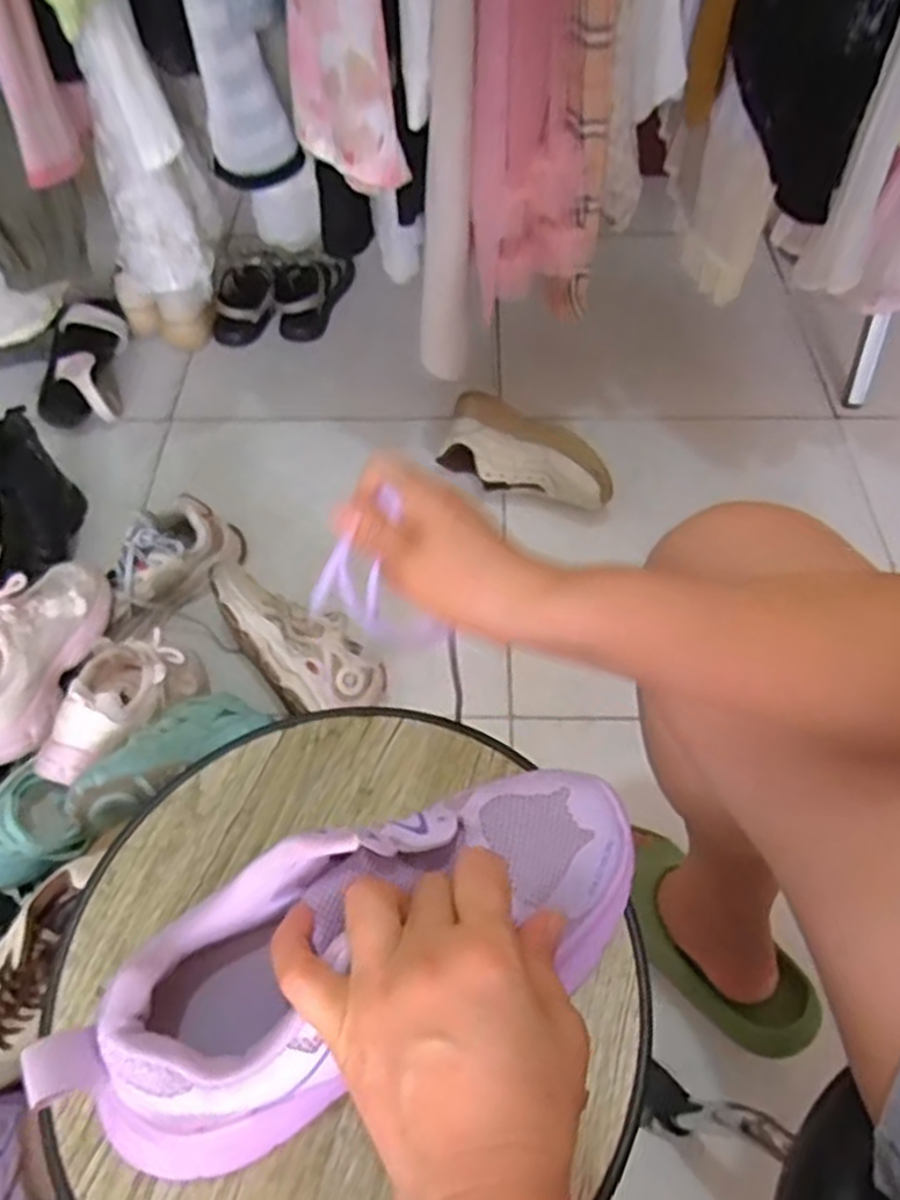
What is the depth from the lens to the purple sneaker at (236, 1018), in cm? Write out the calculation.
Edge pixels: (27, 1104), (614, 791)
Real span parallel to the image plane ≈ 28.0 cm
Span in pixels = √((614 − 27)² + (1104 − 791)²) = 665 px
Focal length ≈ 810 px
Depth = focal length × real span ÷ span in pixels = 810 × 28.0 ÷ 665 = 34.1 cm
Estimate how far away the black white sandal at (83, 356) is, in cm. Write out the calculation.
Edge pixels: (89, 299), (75, 428)
Real span parallel to the image plane ≈ 19.5 cm
Span in pixels = √((89 − 75)² + (428 − 299)²) = 130 px
Depth = focal length × real span ÷ span in pixels = 810 × 19.5 ÷ 130 = 121.5 cm
